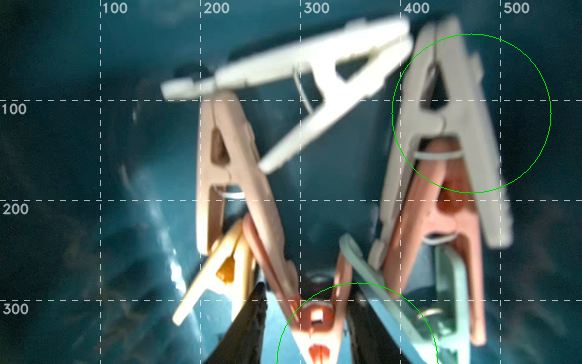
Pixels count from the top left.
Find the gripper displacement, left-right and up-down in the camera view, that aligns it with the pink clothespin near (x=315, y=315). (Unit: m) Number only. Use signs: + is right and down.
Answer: [+0.006, +0.004]
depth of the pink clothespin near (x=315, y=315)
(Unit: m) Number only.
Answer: 0.091
